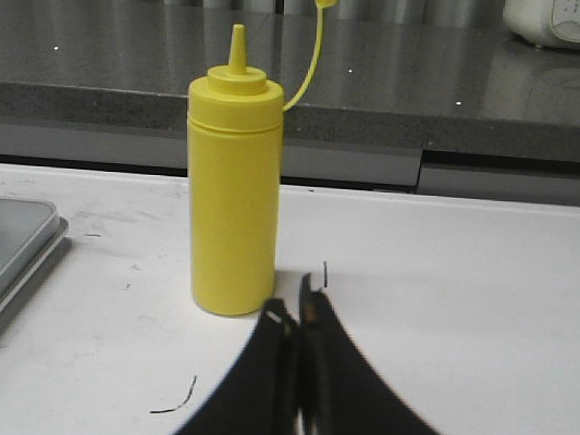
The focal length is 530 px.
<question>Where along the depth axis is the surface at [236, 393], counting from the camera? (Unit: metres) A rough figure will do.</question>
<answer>0.08 m, roughly.</answer>
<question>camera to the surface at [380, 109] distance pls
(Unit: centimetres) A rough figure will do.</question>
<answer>About 56 cm from the camera.</answer>
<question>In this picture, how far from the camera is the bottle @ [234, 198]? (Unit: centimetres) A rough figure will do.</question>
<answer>The camera is 35 cm from the bottle @ [234, 198].</answer>
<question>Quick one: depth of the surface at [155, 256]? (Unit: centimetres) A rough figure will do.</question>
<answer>The camera is 46 cm from the surface at [155, 256].</answer>
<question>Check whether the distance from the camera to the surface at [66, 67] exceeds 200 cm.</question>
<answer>No.</answer>
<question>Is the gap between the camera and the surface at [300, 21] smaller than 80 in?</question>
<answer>Yes.</answer>
